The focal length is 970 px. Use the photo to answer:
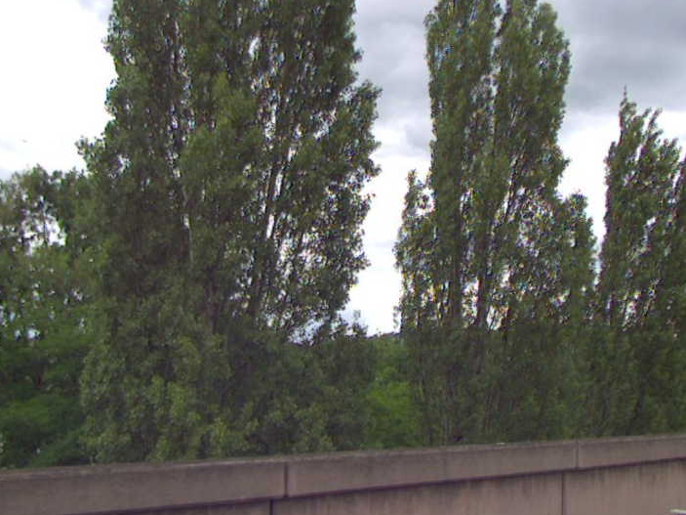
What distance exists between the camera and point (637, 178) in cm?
3980

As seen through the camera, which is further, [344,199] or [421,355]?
[421,355]

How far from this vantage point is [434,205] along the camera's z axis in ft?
92.9

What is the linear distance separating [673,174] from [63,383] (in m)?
23.8

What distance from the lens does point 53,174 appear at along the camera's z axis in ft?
106

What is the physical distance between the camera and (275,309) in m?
18.2

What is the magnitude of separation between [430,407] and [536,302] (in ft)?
13.8

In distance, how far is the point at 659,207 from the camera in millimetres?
37546

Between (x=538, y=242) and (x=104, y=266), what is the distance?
1442 cm

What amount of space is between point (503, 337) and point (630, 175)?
11.3m

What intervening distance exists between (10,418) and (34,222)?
10368 millimetres

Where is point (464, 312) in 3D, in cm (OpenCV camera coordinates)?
(334, 148, 2734)

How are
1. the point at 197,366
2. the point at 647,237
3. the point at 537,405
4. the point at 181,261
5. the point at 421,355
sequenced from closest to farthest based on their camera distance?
the point at 197,366 → the point at 181,261 → the point at 537,405 → the point at 421,355 → the point at 647,237

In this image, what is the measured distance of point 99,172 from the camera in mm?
17689

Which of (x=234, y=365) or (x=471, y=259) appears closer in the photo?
(x=234, y=365)

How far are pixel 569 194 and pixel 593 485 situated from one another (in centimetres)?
2220

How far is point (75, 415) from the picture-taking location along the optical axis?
22.8 metres

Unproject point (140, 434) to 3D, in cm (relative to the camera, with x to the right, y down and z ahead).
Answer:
(-397, 331, 1845)

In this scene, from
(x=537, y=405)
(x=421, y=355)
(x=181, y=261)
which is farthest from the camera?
(x=421, y=355)

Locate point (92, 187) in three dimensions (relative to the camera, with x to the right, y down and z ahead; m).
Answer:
(-4.61, -1.25, 17.75)

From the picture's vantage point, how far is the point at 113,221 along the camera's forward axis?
1827 centimetres

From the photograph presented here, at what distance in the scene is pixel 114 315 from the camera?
58.4ft

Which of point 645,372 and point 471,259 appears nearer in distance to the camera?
point 471,259
